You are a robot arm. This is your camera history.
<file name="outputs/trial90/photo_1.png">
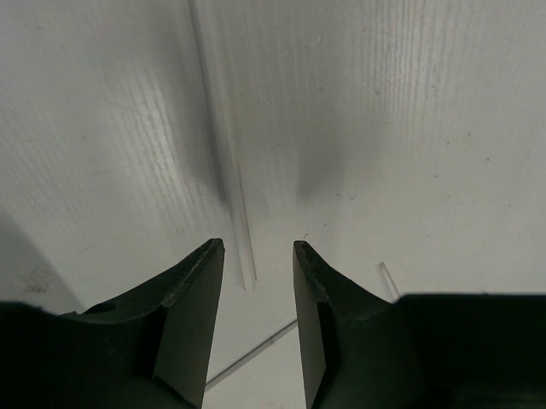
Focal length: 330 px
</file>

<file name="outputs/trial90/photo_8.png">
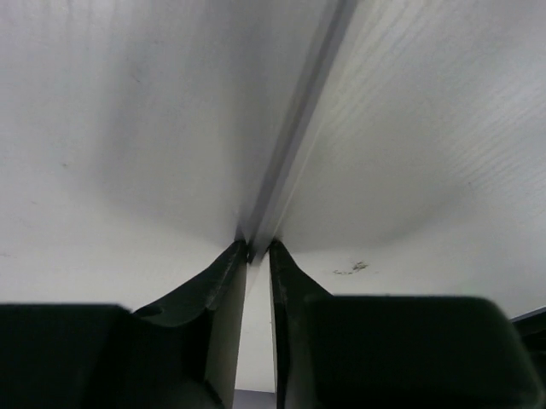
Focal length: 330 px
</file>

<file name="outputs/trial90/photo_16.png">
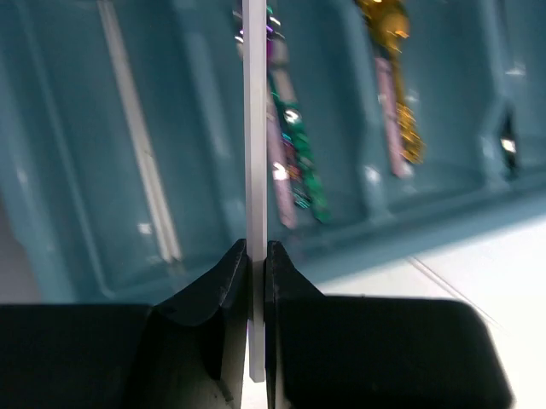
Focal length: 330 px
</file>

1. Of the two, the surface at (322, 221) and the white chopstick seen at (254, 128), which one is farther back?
That's the surface at (322, 221).
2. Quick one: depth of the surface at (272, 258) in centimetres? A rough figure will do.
Around 11 cm.
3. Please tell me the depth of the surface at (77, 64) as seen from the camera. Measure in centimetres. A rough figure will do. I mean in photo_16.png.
26 cm, roughly.
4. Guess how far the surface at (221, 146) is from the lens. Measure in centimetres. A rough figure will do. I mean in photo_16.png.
Depth: 24 cm.
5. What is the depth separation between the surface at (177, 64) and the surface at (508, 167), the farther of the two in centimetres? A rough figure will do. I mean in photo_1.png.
Approximately 5 cm.
